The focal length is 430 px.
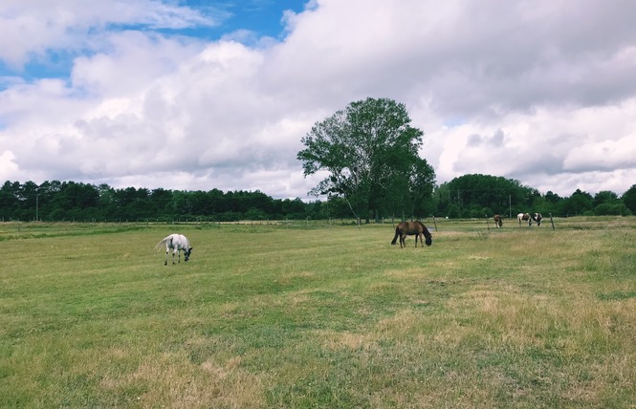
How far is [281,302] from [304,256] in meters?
11.7

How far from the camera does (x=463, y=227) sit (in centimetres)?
4928

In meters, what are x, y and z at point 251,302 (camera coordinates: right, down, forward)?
(-1.86, 2.72, 11.85)

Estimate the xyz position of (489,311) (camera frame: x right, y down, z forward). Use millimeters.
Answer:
(3884, 2420, 9680)

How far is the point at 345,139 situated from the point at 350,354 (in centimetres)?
6820

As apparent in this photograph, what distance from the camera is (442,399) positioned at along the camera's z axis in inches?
213

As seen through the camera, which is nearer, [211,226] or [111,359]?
[111,359]

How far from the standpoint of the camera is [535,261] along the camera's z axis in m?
18.7

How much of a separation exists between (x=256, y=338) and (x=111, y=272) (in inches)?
508

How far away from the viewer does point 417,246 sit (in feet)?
93.2

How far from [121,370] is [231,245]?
26653mm

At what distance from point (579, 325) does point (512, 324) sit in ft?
3.96

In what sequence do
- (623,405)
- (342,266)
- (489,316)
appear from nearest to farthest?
1. (623,405)
2. (489,316)
3. (342,266)

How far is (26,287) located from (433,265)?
1574cm

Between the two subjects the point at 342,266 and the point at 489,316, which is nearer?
the point at 489,316

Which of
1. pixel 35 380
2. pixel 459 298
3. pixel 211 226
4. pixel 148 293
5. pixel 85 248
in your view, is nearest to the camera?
pixel 35 380

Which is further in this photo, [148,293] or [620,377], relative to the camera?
[148,293]

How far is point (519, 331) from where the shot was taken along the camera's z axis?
8.22 meters

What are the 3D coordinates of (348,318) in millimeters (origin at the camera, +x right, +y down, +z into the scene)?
(704, 2629, 9812)

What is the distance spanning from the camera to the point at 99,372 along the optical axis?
264 inches

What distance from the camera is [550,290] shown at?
40.2ft

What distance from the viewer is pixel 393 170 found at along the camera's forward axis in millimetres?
73875

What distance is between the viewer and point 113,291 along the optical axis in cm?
1409
